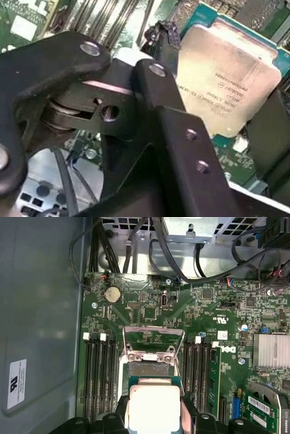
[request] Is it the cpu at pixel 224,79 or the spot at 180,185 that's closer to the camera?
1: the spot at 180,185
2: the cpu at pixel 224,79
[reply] 1
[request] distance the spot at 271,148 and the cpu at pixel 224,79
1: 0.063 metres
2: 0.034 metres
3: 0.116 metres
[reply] 2
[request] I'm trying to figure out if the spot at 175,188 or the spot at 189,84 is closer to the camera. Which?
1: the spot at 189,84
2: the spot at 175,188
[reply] 2
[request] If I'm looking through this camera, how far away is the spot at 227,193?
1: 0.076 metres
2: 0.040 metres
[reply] 1
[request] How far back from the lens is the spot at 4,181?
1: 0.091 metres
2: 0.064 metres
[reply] 2
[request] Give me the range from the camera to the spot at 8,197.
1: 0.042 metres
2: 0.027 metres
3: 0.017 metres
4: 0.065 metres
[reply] 4
